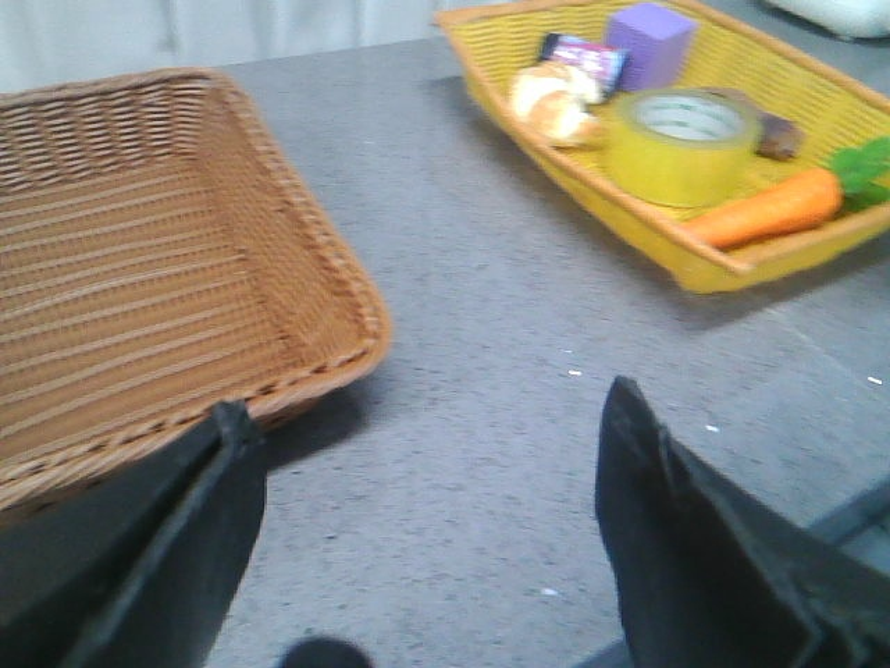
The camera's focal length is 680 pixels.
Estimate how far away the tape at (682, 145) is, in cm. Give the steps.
Physical size ~ 10.4 cm
Edge pixels: (609, 130), (745, 164)
Size in pixels = sqrt((745 - 609)**2 + (164 - 130)**2) = 140 px
Distance from the camera = focal length * physical size / size in pixels = 680 * 10.4 / 140 = 50.5 cm
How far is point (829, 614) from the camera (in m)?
0.06
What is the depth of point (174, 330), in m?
0.39
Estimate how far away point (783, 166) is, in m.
0.59
